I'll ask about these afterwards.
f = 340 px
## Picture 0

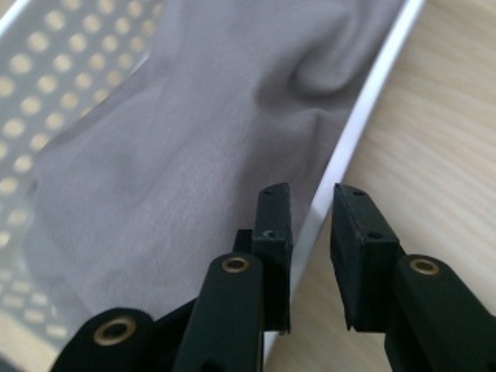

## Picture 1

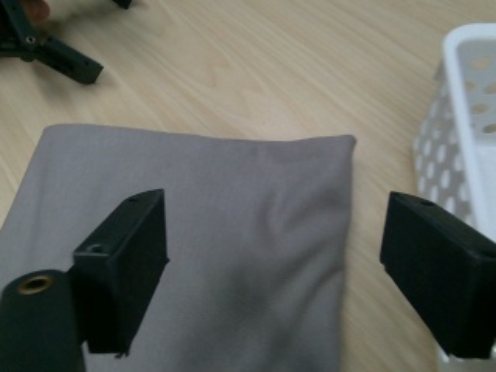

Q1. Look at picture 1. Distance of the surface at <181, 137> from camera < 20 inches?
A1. yep

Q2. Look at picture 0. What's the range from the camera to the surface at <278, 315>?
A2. ~3.0 inches

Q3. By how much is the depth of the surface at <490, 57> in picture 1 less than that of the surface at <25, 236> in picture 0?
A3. 2.2 inches

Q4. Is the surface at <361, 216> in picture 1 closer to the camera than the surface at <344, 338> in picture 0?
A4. nope

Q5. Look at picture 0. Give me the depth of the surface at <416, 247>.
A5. ~6.6 inches

